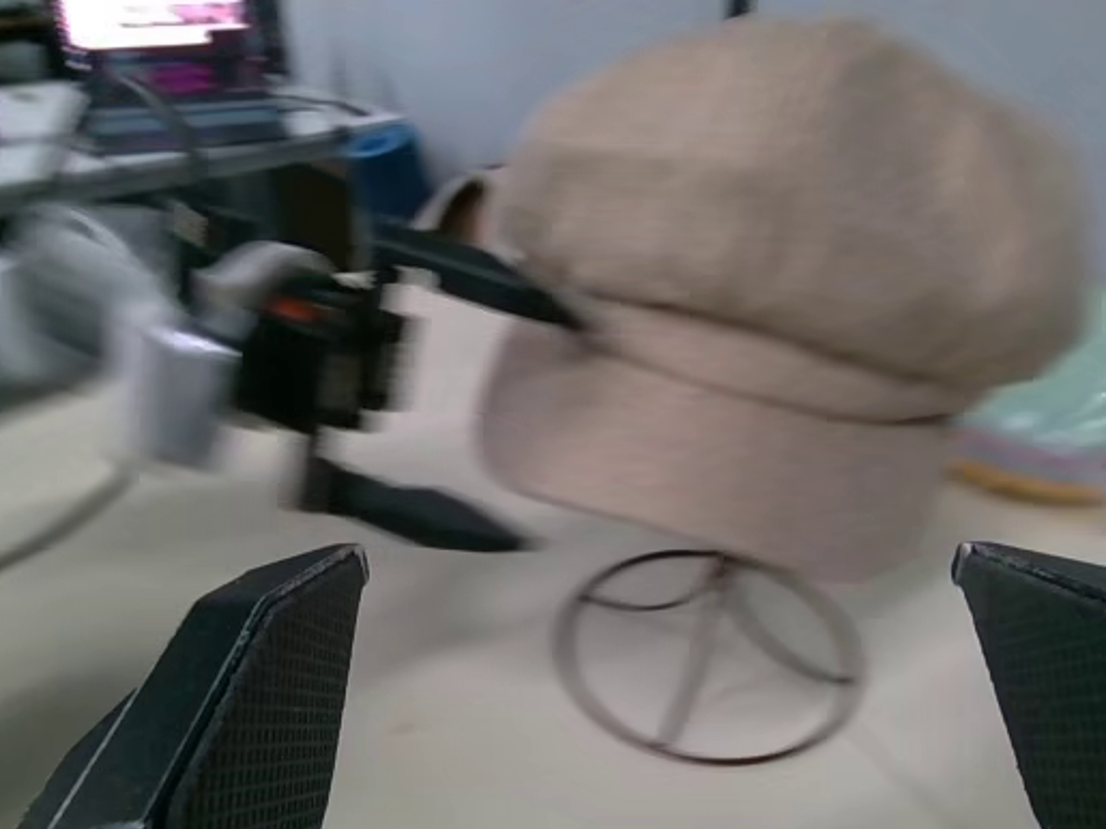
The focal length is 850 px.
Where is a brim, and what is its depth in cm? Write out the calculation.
Location: (578, 428)
Opposite edges: (689, 538), (725, 394)
Span in the image = √((725 - 689)² + (538 - 394)²) = 148 px
True span ≈ 5.2 cm
Distance from the camera = focal length × true span / span in the image = 850 × 5.2 / 148 = 29.9 cm
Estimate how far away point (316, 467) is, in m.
0.330
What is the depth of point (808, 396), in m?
0.295
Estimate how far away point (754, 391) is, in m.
0.295
